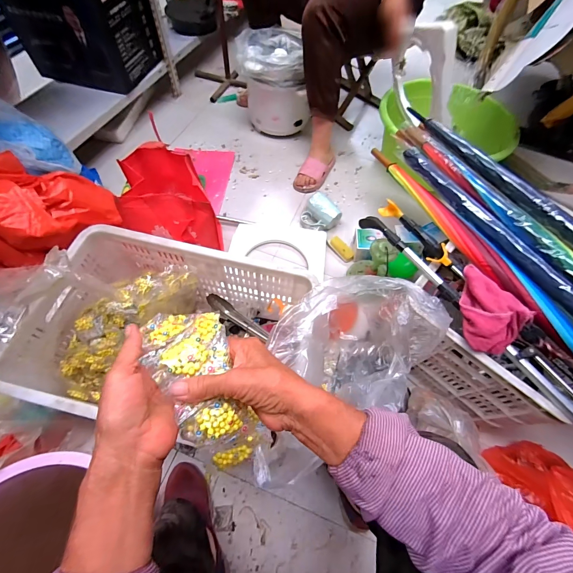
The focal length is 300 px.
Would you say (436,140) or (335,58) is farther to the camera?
(335,58)

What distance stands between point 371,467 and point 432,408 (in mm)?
521

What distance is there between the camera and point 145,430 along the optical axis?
0.821 feet

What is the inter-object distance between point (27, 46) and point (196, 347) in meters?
1.476

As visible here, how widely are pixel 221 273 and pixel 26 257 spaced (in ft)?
1.828

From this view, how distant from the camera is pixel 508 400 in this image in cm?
59.4

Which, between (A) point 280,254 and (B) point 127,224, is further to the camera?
(A) point 280,254

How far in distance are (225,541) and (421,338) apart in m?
0.577

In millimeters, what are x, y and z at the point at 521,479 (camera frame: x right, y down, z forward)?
(498, 408, 630)

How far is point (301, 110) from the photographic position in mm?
1178

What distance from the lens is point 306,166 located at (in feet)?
3.610

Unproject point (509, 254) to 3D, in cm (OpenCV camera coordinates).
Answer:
(49.0, -7.1, 65.4)

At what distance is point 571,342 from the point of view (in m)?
0.544

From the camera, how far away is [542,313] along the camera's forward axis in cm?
57.5

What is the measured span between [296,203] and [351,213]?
0.656 feet

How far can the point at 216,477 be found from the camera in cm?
66.6

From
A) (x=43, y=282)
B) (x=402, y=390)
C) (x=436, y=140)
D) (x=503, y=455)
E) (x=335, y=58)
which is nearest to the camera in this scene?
(x=43, y=282)

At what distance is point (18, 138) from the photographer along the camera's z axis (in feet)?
2.727

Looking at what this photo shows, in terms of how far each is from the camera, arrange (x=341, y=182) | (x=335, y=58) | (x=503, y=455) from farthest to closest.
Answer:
(x=341, y=182), (x=335, y=58), (x=503, y=455)

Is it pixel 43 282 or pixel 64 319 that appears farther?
pixel 64 319

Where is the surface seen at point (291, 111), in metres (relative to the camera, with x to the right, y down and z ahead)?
(0.022, -0.692, 1.177)

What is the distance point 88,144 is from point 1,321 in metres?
0.877

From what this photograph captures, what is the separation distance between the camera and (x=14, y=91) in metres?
1.123
